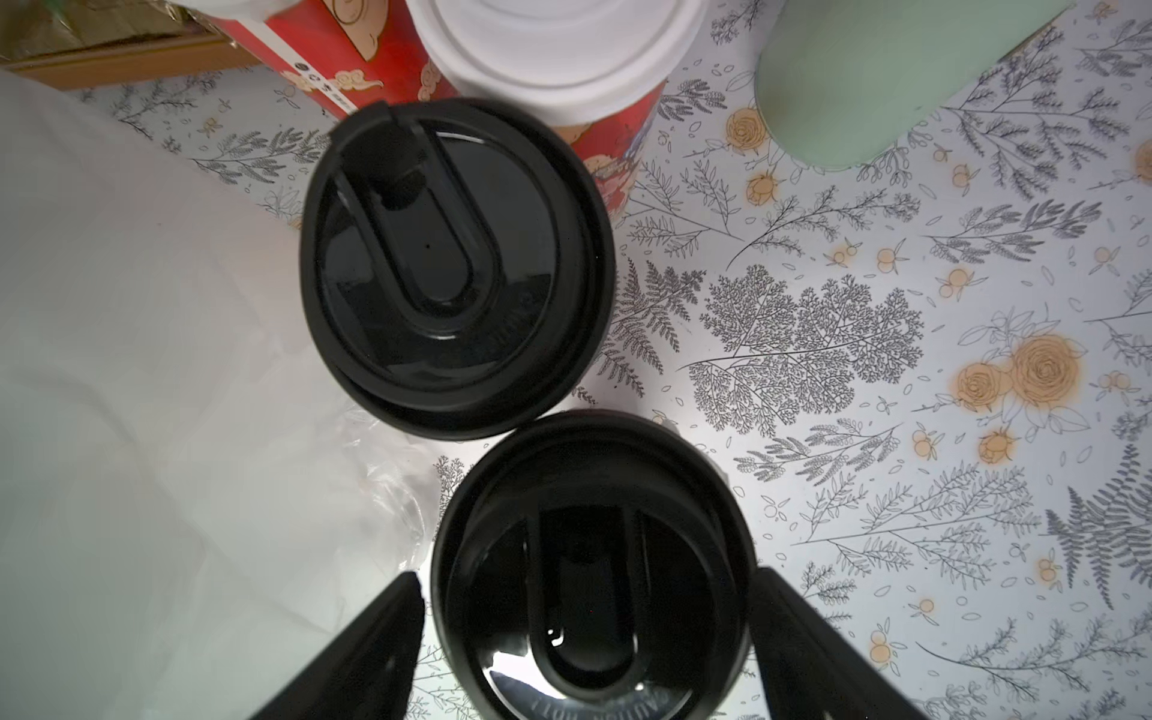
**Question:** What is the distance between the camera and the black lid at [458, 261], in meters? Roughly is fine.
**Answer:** 0.10

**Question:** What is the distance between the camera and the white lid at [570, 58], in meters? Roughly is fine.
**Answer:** 0.11

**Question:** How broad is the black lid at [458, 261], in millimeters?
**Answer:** 81

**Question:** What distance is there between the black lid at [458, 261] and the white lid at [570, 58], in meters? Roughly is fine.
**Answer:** 0.06

